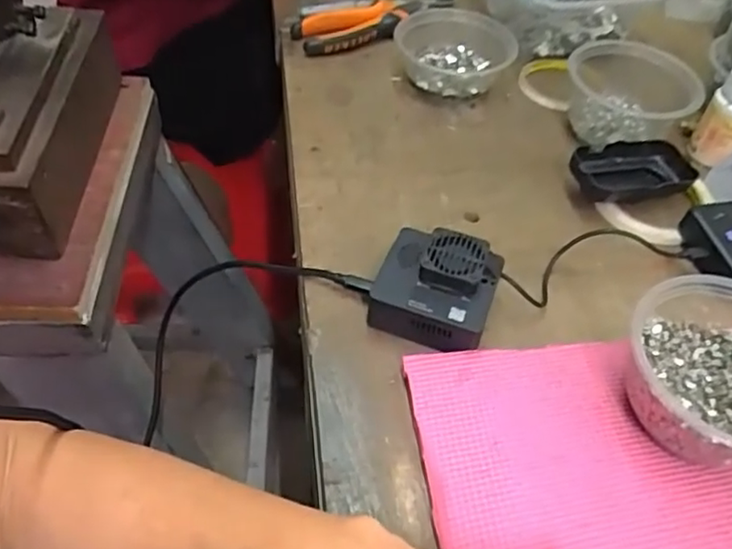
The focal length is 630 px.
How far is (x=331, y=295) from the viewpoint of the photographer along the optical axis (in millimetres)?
447

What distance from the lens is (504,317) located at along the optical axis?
17.58 inches

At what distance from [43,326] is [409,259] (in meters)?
0.28

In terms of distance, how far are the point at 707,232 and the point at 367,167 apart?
0.27m

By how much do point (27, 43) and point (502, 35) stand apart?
0.42 meters

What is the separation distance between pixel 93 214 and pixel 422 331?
299 mm

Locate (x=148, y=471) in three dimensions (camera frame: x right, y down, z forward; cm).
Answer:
(-10.5, 9.5, 30.8)

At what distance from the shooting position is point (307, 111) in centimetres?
57.8

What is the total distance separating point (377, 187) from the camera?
20.62 inches

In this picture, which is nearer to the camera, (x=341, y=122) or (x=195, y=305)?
(x=341, y=122)

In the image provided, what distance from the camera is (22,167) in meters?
0.45

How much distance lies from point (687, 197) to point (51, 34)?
0.54 m

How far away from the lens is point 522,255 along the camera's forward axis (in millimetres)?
491

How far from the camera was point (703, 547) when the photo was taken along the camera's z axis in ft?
1.11

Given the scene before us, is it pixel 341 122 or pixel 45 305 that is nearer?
pixel 45 305

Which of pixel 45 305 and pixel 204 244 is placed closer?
pixel 45 305

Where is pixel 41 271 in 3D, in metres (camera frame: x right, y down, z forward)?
(-0.247, -0.002, 0.490)

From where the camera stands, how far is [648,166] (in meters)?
0.54

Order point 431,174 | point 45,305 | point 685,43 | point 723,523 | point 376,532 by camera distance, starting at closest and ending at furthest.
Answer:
point 376,532 < point 723,523 < point 45,305 < point 431,174 < point 685,43

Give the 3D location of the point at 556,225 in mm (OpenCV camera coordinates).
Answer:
(154, -39, 508)

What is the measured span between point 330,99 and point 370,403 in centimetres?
31.8

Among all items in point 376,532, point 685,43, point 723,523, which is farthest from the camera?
point 685,43

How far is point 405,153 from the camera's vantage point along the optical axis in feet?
1.81
